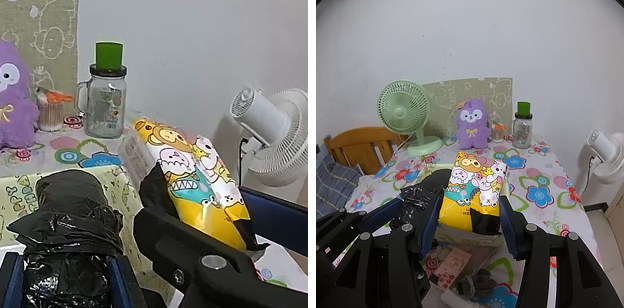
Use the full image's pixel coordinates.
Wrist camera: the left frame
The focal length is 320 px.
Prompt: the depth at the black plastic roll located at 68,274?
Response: 105 mm

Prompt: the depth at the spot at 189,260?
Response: 91 mm

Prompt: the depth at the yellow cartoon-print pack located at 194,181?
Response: 128 mm

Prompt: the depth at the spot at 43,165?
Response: 510 mm

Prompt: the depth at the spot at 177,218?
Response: 115 mm

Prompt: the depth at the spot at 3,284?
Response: 81 mm

